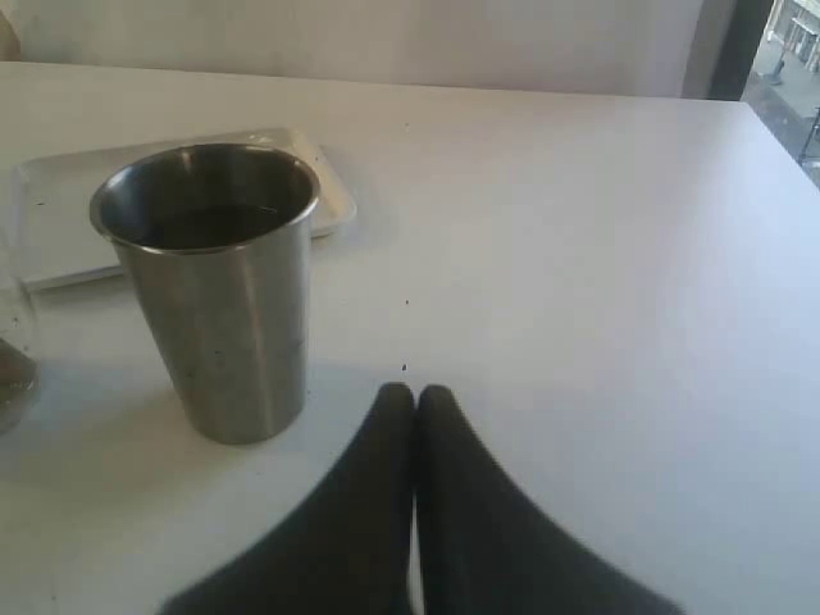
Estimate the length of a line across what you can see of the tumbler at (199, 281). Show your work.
Real size ~ 13.1 cm
Endpoints: (190, 421), (208, 143)
Apparent size = sqrt((208 - 190)**2 + (421 - 143)**2) = 279 px
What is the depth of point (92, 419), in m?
0.321
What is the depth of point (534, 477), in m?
0.295
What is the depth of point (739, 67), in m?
0.677
